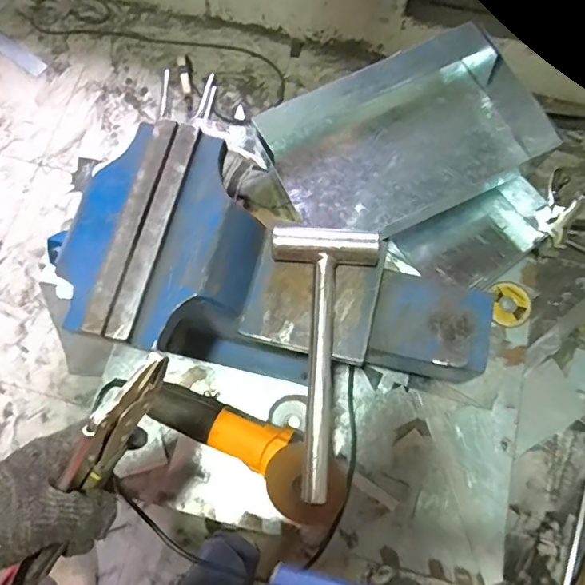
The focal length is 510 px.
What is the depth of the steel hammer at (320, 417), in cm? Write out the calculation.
Edge pixels: (323, 228), (323, 504)
Real size across the line of sight ≈ 30.1 cm
Size in the image = 504 - 228 = 276 px
Depth = focal length * real size / size in the image = 510 * 30.1 / 276 = 55.6 cm
